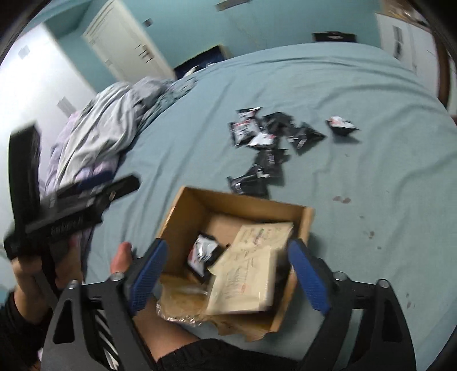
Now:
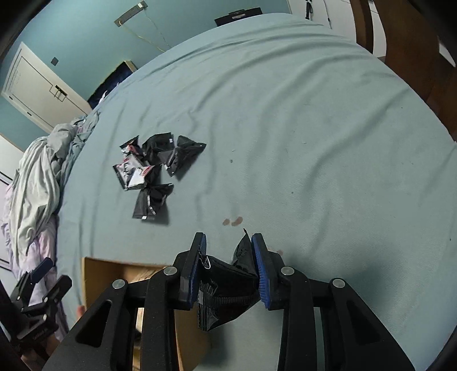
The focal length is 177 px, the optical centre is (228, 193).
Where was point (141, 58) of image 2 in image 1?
[236, 47]
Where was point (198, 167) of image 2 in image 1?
[318, 151]
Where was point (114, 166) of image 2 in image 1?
[231, 123]
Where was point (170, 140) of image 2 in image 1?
[291, 122]
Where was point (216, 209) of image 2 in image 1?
[330, 186]
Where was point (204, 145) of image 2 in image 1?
[324, 136]
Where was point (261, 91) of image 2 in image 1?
[369, 113]
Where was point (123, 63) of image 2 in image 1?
[217, 46]
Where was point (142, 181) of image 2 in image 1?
[269, 143]
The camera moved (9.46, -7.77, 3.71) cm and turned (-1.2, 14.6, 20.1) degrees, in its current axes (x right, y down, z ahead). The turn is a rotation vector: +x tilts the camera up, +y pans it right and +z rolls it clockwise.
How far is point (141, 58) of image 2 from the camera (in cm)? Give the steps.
In image 1: (236, 47)
Lens distortion: too large to triangulate
Depth by eye ~ 120.5 cm
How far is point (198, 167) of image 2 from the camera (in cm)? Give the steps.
In image 1: (318, 151)
Lens distortion: too large to triangulate
Depth by eye ~ 26.2 cm
